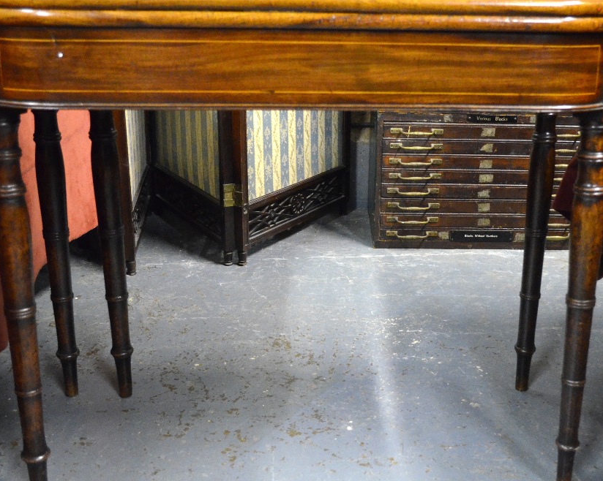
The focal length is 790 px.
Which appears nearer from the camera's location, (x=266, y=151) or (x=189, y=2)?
(x=189, y=2)

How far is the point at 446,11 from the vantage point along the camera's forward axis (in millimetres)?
1306

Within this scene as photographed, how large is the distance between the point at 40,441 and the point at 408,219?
6.37ft

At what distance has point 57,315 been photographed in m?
1.96

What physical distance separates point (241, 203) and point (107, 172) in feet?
3.72

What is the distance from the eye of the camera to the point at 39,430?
1.57 metres

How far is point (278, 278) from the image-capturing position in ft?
9.32

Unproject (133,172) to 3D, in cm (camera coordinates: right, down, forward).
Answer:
(-66, -27, 310)

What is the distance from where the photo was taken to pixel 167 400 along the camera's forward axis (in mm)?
2007

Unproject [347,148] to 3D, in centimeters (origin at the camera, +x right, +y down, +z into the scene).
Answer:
(21, -42, 360)

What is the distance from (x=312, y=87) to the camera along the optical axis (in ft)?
4.43

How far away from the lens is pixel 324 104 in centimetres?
136

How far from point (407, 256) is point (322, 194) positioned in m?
0.58

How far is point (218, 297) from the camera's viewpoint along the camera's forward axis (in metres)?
2.67

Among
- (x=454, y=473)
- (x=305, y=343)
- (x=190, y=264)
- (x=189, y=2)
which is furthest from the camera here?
(x=190, y=264)

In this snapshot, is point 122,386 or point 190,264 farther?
point 190,264

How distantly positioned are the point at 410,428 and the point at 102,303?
1198 millimetres

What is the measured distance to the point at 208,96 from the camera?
1.35 metres

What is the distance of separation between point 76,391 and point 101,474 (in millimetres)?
369

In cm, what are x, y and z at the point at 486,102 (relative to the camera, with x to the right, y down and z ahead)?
(32, -24, 138)

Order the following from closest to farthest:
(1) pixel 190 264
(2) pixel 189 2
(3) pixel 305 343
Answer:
1. (2) pixel 189 2
2. (3) pixel 305 343
3. (1) pixel 190 264

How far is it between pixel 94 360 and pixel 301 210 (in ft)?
4.51

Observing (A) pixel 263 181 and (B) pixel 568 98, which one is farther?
(A) pixel 263 181
